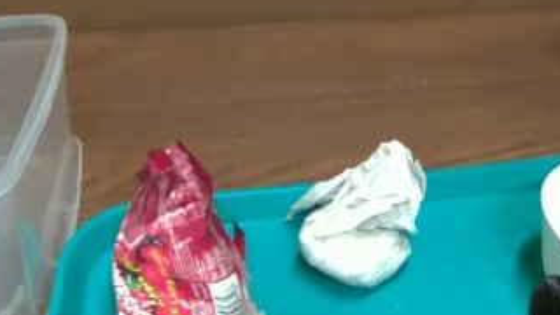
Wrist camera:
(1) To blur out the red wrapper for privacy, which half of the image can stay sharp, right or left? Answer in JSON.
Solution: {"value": "right"}
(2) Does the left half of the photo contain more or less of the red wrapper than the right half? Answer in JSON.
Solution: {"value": "more"}
